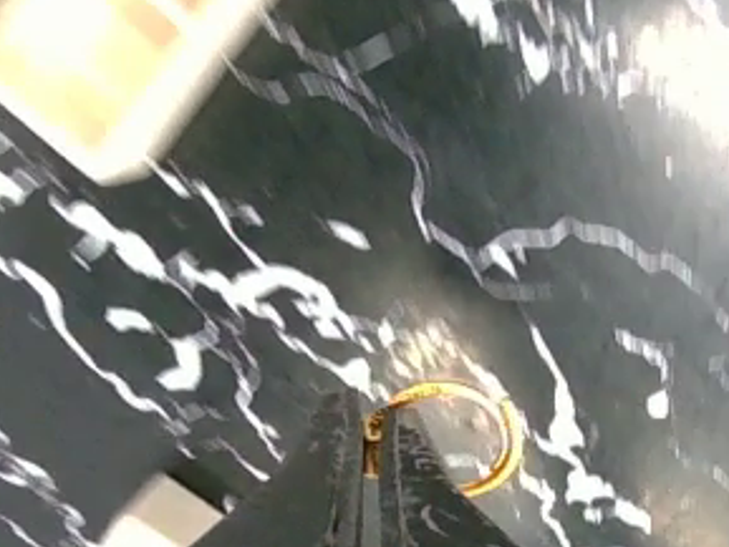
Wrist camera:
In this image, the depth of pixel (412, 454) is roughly 114 mm.
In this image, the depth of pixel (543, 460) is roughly 272 mm.
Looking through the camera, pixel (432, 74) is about 258 mm away.
